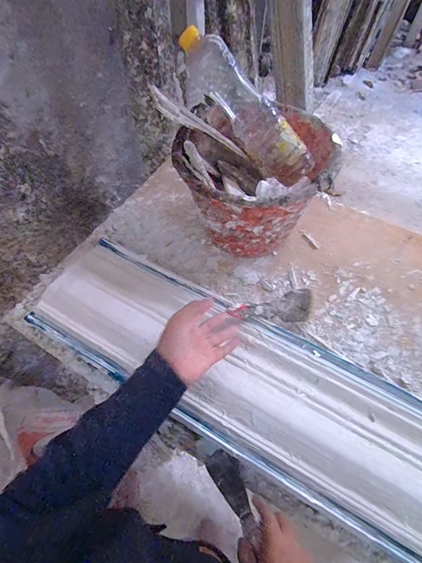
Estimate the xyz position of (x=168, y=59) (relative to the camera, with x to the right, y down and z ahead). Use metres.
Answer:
(-0.087, -0.457, 0.690)

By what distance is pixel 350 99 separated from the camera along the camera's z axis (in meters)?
2.367

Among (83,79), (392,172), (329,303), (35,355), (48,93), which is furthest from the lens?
(392,172)

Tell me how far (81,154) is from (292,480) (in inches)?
35.41

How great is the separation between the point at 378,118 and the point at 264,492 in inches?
99.96

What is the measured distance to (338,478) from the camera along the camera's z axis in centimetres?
42.9

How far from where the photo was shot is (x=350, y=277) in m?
0.672

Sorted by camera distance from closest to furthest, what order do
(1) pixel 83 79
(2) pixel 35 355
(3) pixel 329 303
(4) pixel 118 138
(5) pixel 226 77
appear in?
(5) pixel 226 77
(3) pixel 329 303
(1) pixel 83 79
(4) pixel 118 138
(2) pixel 35 355

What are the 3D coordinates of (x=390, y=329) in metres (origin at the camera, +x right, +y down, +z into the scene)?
(0.331, 0.087, 0.616)

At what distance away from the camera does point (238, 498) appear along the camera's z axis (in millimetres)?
458

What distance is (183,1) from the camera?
0.950 m

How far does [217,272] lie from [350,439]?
36.5 centimetres

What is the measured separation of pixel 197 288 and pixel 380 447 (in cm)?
36.0

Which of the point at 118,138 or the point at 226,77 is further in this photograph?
the point at 118,138

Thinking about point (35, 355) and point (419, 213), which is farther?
point (419, 213)

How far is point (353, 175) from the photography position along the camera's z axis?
79.13 inches

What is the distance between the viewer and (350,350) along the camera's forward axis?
0.591 m

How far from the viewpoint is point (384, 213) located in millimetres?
1764

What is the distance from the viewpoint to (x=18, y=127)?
70.9cm

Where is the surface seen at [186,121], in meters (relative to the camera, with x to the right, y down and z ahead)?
(-0.039, -0.255, 0.535)

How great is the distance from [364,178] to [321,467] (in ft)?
6.380

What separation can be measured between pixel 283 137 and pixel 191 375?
1.330 ft

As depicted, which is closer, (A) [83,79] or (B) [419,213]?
(A) [83,79]
